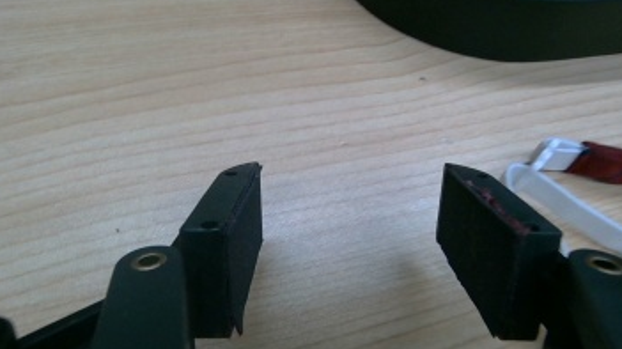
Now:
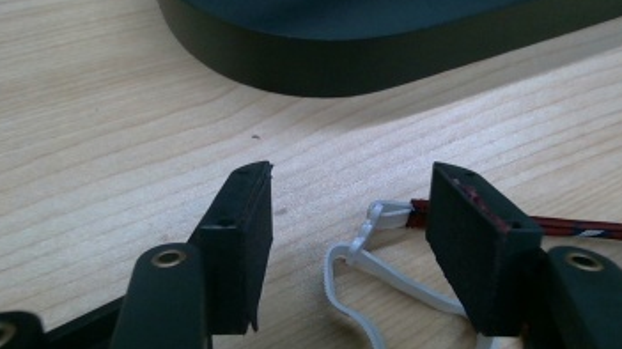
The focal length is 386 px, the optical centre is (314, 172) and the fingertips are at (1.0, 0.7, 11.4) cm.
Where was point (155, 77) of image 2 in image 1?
[331, 18]
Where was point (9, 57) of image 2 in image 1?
out of view
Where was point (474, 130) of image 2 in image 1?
out of view
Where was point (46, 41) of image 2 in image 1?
out of view
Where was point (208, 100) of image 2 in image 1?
[379, 43]
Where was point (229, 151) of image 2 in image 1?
[400, 86]
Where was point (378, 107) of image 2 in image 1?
[532, 74]
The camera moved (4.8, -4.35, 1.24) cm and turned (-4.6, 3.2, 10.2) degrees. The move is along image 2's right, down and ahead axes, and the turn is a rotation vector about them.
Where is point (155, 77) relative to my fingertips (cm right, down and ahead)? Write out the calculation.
Match in image 1: (331, 18)
Lens distortion: small
Without the rotation = (331, 18) rotated by (4.6, -3.2, -10.2) degrees = (278, -18)
Shift in x = 278 − 155 = 123 px
Pixels from centre = 278 − 314 = -36 px
Depth = (focal length × move right − pixels from centre × move ahead) / shift = (386 × 4.8 − (-36) × 1.24) / 123 = (1852.8 − (-44.64)) / 123 = 1897.44 / 123 = 15.4 cm
Right of the camera = (x − centre x) × depth / focal length = (155 − 314) × 15.4 / 386 = -6.3 cm
Down from the camera = (y − centre y) × depth / focal length = (77 − 172) × 15.4 / 386 = -3.8 cm
Offset = (right, down, depth) − fingertips = (-6.3, -3.8, 15.4) − (1.0, 0.7, 11.4) = (-7.3, -4.5, 4.0) cm
Would closing now pinch that exact spot? no
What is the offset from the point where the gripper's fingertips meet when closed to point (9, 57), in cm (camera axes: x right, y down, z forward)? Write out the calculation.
Match in image 1: out of view, so can't triangulate
Depth ≈ 15.6 cm
Right of the camera = (x − centre x) × depth / focal length = (9 − 314) × 15.6 / 386 = -12.3 cm
Down from the camera = (y − centre y) × depth / focal length = (57 − 172) × 15.6 / 386 = -4.6 cm
Offset = (right, down, depth) − fingertips = (-12.3, -4.6, 15.6) − (1.0, 0.7, 11.4) = (-13.3, -5.3, 4.2) cm
Would closing now pinch that exact spot? no
